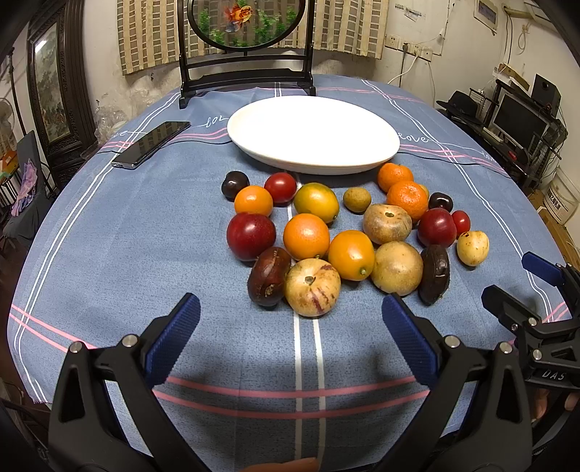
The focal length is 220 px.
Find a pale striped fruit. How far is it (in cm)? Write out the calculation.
Location: (313, 286)
Edges: (308, 317), (316, 258)
Size in the image = √((316 − 308)² + (317 − 258)²) = 60 px
Actual size ≈ 4.0 cm
Distance from the camera = focal length × actual size ÷ size in the image = 220 × 4.0 ÷ 60 = 14.7 cm
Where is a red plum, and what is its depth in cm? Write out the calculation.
Location: (251, 236)
Edges: (230, 249), (268, 218)
Size in the image = √((268 − 230)² + (249 − 218)²) = 49 px
Actual size ≈ 3.8 cm
Distance from the camera = focal length × actual size ÷ size in the image = 220 × 3.8 ÷ 49 = 17.1 cm
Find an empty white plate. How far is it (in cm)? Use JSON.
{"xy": [314, 135], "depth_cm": 32.6}
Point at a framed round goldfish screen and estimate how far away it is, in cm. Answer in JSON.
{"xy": [247, 47], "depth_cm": 43.3}
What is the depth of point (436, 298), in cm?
14.1
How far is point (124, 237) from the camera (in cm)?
18.9
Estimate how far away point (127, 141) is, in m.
0.32
